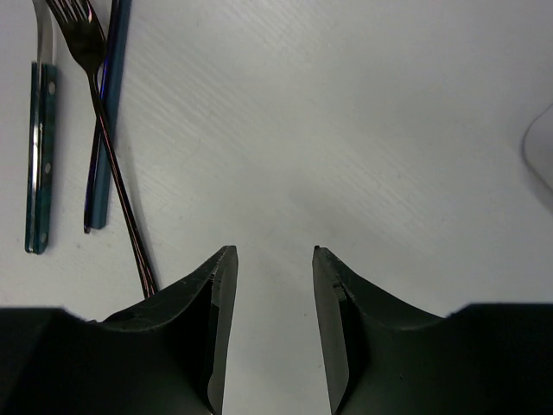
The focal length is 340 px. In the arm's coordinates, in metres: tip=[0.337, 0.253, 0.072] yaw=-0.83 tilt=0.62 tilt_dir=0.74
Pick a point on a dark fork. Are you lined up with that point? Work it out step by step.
Dark fork: at (75, 16)
Going straight down, the gripper lands at: (275, 216)
Offset right in the image ≈ -0.103 m
Offset up in the image ≈ 0.111 m
Image right, in the arm's axes = (cos(yaw), sin(yaw)) = (cos(-0.83), sin(-0.83)) = (0.675, -0.738)
Image up, in the arm's axes = (-sin(yaw), cos(yaw)) = (0.738, 0.675)
Move = offset right × image right + offset up × image up = -0.103 × (0.675, -0.738) + 0.111 × (0.738, 0.675) = (0.012, 0.151) m
Target = tip + move = (0.337, 0.253) + (0.012, 0.151) = (0.349, 0.404) m
Distance to move = √(0.012² + 0.151²) = 0.151 m
Lined up (within 0.02 m)? 0.151 ≥ 0.02, so no
